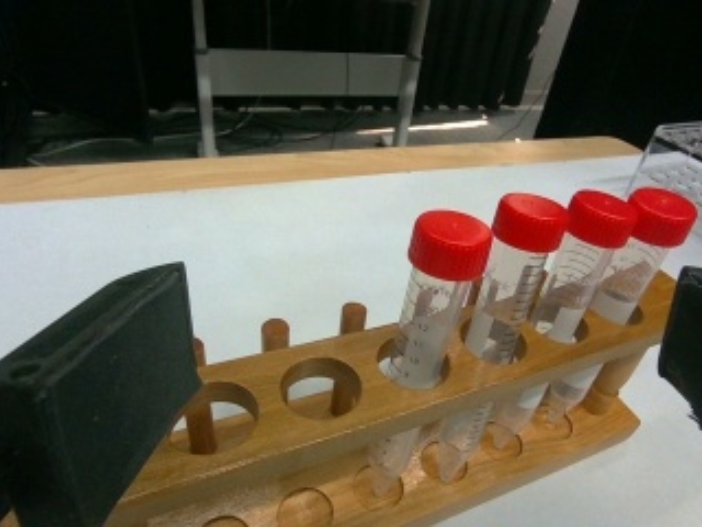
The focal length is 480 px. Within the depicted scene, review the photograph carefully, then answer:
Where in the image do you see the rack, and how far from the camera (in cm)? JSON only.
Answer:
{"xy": [378, 429], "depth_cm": 13.0}

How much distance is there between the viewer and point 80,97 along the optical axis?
162.7cm

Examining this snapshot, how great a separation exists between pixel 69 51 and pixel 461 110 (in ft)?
5.816

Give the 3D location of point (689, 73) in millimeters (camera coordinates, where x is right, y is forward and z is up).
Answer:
(786, 1048, 441)

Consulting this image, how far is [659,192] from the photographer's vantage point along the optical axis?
15.3 centimetres

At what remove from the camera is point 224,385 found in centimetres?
13.5

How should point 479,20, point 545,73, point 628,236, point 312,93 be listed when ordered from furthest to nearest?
point 545,73
point 479,20
point 312,93
point 628,236

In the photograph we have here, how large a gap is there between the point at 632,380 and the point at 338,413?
177mm

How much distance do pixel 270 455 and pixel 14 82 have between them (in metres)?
1.975

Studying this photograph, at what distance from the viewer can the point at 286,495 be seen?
0.181m

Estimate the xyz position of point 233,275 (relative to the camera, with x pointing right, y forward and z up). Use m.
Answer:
(-0.073, 0.306, -0.008)

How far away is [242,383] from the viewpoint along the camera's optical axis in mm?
134

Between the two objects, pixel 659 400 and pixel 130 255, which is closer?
pixel 659 400

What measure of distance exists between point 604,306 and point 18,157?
5.886 feet

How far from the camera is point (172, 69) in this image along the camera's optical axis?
201.0cm

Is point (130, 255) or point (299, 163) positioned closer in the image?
point (130, 255)

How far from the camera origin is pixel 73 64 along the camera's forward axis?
1.564 metres

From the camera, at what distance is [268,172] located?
18.28 inches
